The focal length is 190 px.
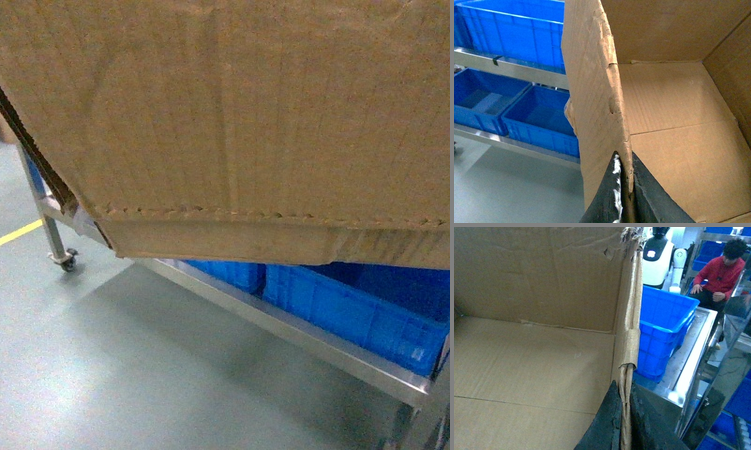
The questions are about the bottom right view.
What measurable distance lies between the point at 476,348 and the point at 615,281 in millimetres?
254

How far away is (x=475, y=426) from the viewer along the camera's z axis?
233 millimetres

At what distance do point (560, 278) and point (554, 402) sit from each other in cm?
16.8

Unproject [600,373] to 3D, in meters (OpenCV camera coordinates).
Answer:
(-0.008, 0.047, 0.283)

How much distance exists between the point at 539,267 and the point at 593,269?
70 millimetres

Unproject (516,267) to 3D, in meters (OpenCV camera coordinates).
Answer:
(-0.118, -0.098, 0.243)

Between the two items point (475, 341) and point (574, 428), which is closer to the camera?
point (574, 428)

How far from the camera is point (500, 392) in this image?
0.261m

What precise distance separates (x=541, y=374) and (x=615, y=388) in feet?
0.730

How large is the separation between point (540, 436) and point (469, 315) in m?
0.268

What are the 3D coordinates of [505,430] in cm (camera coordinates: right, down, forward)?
(-12.5, 11.0, 23.1)

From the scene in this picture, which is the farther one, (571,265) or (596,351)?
(596,351)

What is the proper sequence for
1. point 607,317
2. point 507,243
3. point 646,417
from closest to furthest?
point 646,417
point 507,243
point 607,317

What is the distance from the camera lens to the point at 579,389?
0.267 metres

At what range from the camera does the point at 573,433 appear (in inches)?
9.04

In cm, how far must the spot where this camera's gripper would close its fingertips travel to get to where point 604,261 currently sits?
16.8

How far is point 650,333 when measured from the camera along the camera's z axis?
42.1 cm

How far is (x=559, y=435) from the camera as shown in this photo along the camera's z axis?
0.228 meters

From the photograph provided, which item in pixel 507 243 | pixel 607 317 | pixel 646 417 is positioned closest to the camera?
pixel 646 417

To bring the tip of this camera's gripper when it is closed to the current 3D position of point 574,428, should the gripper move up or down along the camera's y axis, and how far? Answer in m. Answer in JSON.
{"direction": "down", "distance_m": 0.086}

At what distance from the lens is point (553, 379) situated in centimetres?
27.6

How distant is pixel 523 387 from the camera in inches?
10.49

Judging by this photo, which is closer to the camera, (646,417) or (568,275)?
(646,417)

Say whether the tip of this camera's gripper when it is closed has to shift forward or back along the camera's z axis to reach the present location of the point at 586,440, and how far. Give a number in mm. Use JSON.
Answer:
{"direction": "back", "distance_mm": 40}

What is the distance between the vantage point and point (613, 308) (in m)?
0.278

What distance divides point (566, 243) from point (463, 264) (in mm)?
152

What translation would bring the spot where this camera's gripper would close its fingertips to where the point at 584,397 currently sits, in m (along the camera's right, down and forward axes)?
(-0.039, 0.054, 0.158)
